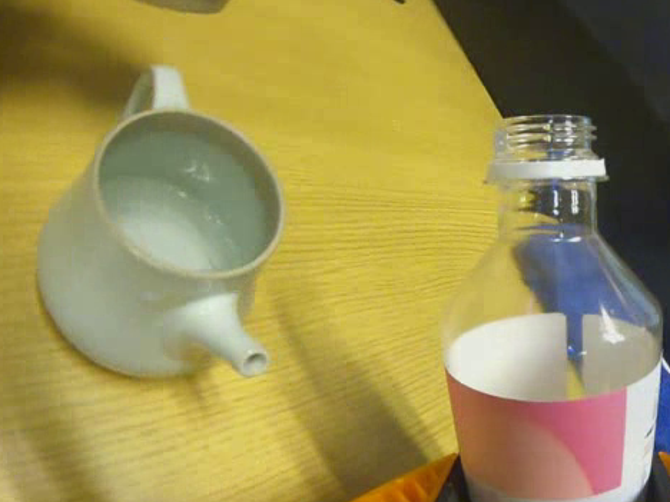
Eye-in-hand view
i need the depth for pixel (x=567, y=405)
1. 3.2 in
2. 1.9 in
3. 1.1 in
1
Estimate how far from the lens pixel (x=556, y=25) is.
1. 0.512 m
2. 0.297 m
1
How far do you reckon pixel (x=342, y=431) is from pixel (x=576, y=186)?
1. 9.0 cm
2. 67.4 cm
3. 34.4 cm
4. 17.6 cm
4
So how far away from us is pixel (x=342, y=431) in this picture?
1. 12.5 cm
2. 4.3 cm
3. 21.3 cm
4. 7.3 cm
3
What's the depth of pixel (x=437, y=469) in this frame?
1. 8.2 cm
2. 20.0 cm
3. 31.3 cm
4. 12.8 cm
4
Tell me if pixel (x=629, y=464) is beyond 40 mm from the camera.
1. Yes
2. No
1
